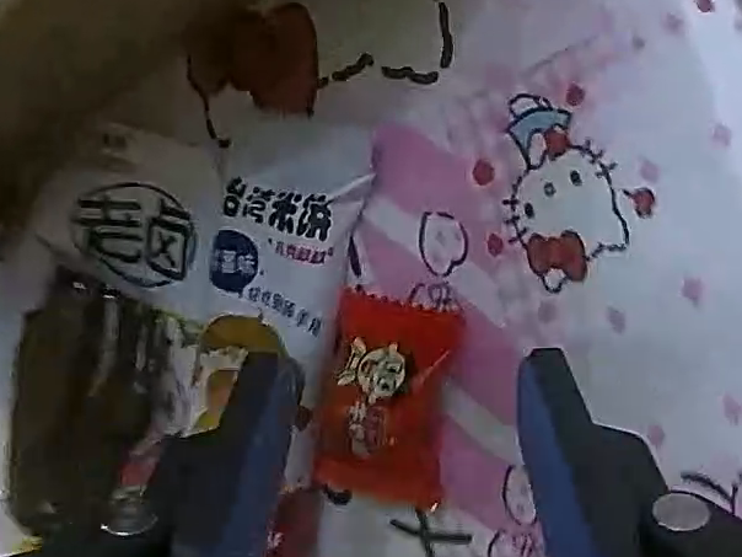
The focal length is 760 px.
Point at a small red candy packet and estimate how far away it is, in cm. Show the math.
Location: (385, 410)
Edges: (320, 391), (441, 406)
Size in pixels = √((441 - 320)² + (406 - 391)²) = 122 px
Actual size ≈ 2.5 cm
Distance from the camera = focal length × actual size / size in pixels = 760 × 2.5 / 122 = 15.6 cm
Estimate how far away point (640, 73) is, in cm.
13.9
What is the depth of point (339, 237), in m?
0.160
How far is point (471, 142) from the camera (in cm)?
15.6
